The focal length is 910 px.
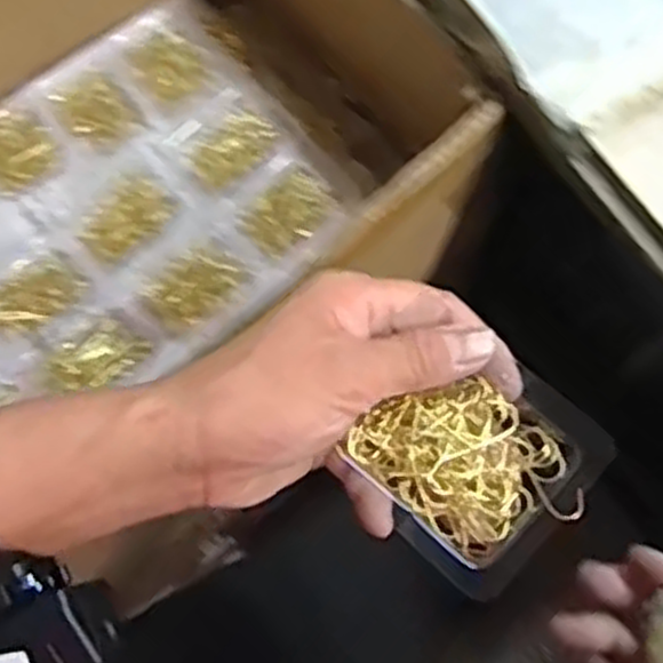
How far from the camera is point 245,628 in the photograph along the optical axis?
64.3 cm

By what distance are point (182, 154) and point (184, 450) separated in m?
0.419

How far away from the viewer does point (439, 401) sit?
1.084ft

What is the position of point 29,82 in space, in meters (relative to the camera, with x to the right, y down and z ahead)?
(-0.234, -0.193, 0.714)

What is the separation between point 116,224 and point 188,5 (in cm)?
20.7

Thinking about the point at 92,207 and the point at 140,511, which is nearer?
the point at 140,511

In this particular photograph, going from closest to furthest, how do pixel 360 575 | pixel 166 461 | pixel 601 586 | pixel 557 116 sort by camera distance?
1. pixel 166 461
2. pixel 601 586
3. pixel 557 116
4. pixel 360 575

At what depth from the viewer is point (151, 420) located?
29.7 centimetres

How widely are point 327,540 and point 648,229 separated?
0.326m

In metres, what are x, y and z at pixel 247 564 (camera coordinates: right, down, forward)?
(-0.061, 0.169, 0.661)

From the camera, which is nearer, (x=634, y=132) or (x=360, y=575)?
(x=634, y=132)

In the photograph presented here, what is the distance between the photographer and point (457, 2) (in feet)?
1.661

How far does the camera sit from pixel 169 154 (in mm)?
675

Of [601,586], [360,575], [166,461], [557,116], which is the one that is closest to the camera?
[166,461]

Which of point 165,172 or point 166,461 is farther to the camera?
point 165,172

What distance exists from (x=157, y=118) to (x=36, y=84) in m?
0.101

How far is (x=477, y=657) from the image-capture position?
1.085 metres

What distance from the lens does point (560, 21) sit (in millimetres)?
488

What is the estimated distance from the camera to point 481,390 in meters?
0.329

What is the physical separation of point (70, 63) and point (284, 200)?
0.216 m

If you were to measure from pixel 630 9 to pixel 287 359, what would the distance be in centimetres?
32.0

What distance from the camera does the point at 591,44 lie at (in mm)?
483

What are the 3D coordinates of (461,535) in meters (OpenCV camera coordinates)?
(0.046, 0.073, 0.320)
